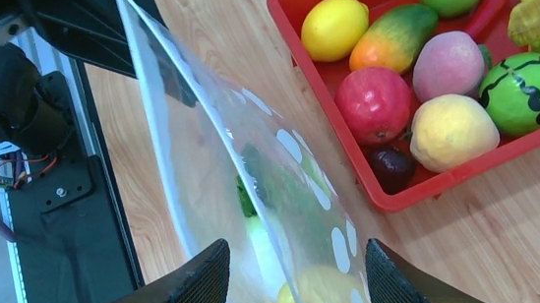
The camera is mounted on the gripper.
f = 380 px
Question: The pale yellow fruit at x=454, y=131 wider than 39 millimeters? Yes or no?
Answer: Yes.

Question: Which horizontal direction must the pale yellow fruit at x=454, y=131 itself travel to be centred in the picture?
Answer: left

